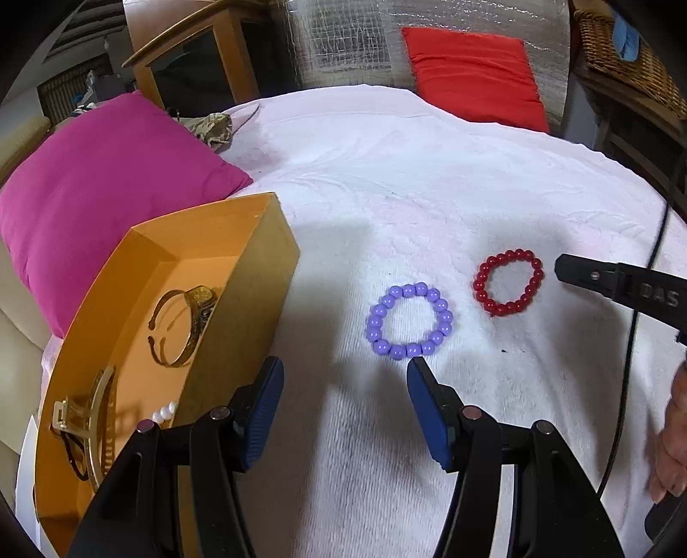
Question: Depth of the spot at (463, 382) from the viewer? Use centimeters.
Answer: approximately 13.6 cm

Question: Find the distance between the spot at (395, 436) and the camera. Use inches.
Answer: approximately 4.8 in

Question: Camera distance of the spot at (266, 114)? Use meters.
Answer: approximately 0.404 m

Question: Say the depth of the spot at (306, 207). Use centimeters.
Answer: approximately 26.4 cm

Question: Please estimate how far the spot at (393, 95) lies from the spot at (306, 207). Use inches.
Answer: approximately 14.0 in

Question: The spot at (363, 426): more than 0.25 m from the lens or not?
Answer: no

